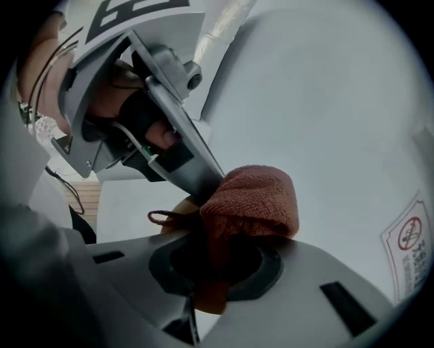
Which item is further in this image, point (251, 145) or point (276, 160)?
point (251, 145)

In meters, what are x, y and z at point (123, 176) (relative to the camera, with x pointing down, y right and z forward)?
(0.013, -0.393, 0.341)

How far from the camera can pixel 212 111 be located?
1.425ft

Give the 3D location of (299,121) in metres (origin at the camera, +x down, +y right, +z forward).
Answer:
(-0.118, 0.187, 0.182)

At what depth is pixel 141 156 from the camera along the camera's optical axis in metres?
0.087

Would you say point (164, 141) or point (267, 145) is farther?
point (267, 145)

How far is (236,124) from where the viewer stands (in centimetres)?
33.2

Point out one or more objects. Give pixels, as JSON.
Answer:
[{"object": "cloth", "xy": [254, 204]}, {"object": "bowl", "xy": [174, 206]}]

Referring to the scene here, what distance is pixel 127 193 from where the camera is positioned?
0.991ft

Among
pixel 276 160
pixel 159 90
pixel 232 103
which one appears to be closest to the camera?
pixel 159 90

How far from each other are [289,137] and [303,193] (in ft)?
0.429

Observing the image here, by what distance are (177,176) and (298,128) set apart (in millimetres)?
265

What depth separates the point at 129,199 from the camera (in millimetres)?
296

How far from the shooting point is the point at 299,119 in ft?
0.592

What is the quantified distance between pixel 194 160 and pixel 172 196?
14.96 inches

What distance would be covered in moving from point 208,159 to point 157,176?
7.2 centimetres

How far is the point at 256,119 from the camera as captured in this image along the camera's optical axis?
0.272 metres

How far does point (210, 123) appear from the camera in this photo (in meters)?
0.445
